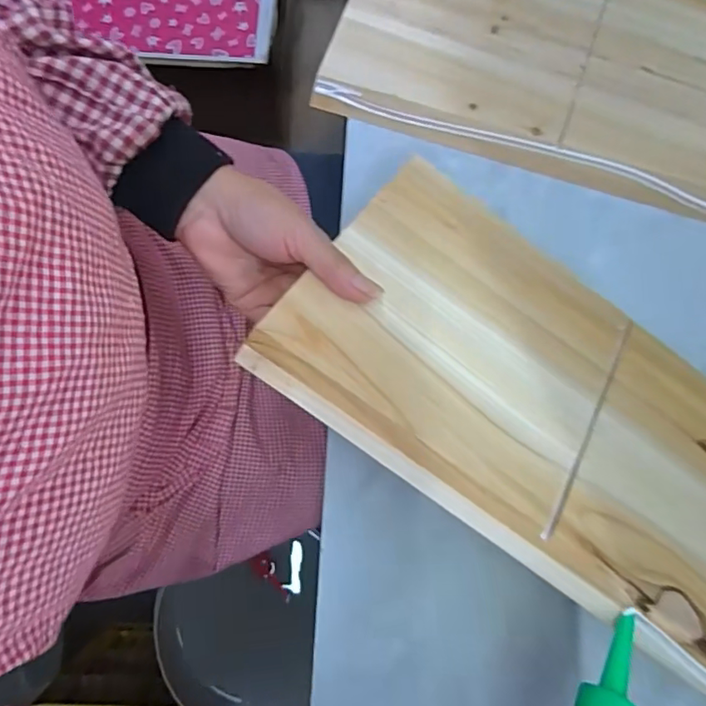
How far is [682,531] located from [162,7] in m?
0.86

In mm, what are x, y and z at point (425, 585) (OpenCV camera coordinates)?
(48, 161, 396)

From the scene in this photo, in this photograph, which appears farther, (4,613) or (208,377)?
(208,377)

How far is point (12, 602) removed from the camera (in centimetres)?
18.8

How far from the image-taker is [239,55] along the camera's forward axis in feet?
2.39

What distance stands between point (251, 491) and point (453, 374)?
0.24 metres

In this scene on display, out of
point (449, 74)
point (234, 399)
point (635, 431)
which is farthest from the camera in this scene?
point (234, 399)

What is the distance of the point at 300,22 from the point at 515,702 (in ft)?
4.50

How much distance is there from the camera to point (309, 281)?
333 millimetres

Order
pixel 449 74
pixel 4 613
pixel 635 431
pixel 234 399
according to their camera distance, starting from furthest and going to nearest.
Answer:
pixel 234 399 > pixel 449 74 > pixel 635 431 > pixel 4 613

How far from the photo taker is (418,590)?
0.40m

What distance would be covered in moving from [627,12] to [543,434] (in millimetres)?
370

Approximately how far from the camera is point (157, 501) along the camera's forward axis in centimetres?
44.3

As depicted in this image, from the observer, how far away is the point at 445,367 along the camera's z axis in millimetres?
341

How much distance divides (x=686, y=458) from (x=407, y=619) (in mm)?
214

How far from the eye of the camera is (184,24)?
0.73m

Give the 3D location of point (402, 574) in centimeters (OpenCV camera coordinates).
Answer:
(3.3, 15.4, 39.8)

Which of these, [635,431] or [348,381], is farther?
[635,431]

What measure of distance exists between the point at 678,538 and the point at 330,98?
39.0cm

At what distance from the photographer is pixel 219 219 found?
1.057 feet

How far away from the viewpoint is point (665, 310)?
450 millimetres

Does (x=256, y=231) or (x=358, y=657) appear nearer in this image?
(x=256, y=231)

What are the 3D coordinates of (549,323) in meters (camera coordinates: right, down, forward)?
(0.134, -0.022, 0.386)
